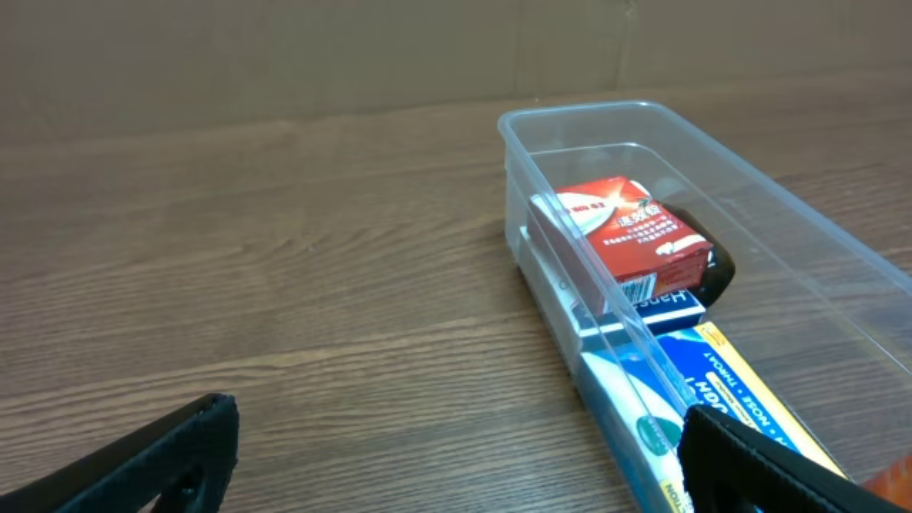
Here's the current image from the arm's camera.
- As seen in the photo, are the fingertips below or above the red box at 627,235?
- below
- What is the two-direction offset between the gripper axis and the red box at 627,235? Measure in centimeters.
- right by 9.6 cm and down by 3.2 cm
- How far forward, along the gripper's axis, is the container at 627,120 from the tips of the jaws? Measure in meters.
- 0.289 m
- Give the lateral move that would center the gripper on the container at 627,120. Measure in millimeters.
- right by 128 mm
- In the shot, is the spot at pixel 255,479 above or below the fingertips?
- below
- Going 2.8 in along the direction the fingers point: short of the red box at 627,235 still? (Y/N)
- Y
